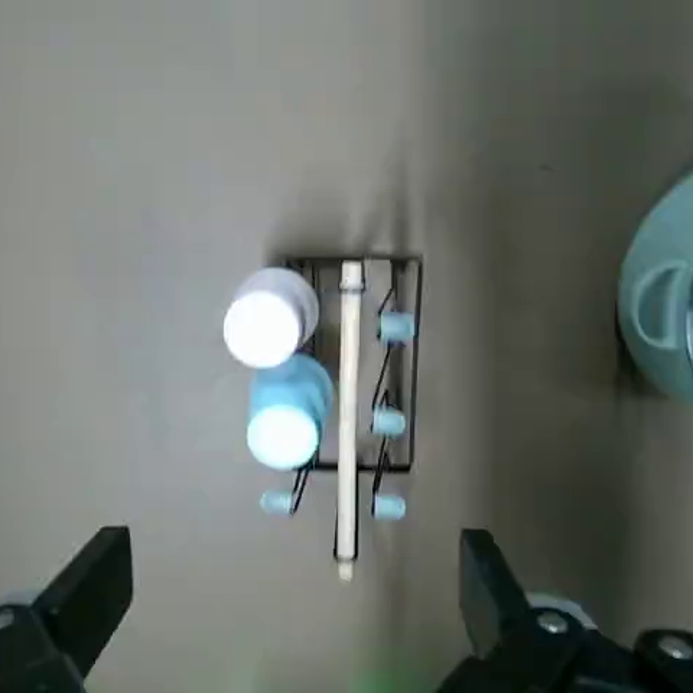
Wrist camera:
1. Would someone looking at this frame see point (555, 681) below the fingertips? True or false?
True.
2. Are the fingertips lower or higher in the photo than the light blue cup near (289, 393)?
In the photo, the fingertips appear lower than the light blue cup near (289, 393).
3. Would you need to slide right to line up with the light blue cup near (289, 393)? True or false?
false
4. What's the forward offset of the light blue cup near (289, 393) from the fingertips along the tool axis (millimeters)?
About 286 millimeters, forward only.
